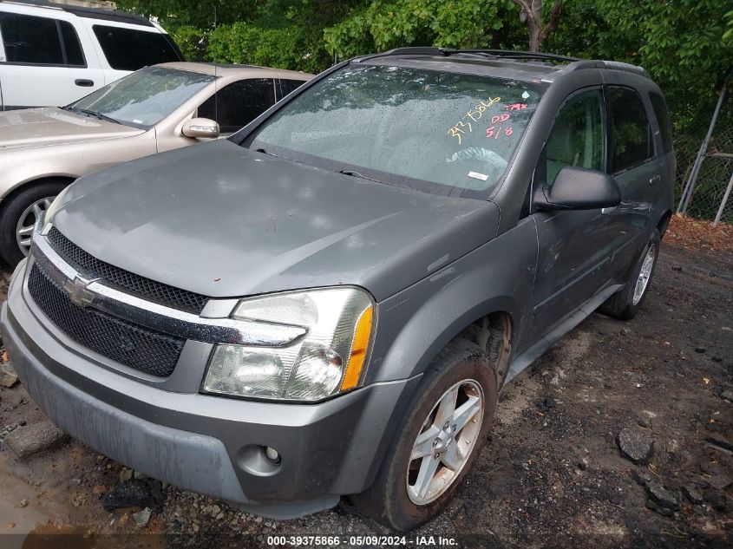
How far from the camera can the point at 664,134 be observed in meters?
4.40

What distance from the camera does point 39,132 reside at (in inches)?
173

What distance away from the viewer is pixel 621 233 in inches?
147

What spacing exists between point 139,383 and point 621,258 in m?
3.18

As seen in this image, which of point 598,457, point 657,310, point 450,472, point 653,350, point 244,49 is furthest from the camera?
point 244,49

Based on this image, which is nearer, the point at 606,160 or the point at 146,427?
the point at 146,427

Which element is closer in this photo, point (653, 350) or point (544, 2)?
point (653, 350)

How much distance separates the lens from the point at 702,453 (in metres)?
3.29

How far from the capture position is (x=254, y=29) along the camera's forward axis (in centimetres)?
1126

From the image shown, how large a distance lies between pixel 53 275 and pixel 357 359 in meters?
1.22

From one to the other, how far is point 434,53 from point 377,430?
2.67 metres

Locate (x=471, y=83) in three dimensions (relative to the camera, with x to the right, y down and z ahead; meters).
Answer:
(0.55, -1.00, 3.12)

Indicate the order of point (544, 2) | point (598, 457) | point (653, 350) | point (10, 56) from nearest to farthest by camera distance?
point (598, 457) → point (653, 350) → point (10, 56) → point (544, 2)

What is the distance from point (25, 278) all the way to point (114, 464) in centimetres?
92

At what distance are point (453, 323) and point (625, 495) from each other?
144 cm

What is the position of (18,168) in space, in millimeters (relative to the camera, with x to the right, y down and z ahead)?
(-2357, -717, 4031)

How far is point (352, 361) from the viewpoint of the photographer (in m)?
1.93

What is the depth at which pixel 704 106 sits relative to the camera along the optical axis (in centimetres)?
822

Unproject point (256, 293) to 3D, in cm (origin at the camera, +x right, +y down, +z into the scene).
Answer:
(-35, 6, 191)

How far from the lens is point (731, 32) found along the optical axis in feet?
18.1

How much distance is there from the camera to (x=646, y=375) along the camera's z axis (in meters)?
4.06

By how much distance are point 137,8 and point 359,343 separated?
13446 mm

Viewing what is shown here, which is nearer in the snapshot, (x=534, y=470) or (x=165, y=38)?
(x=534, y=470)
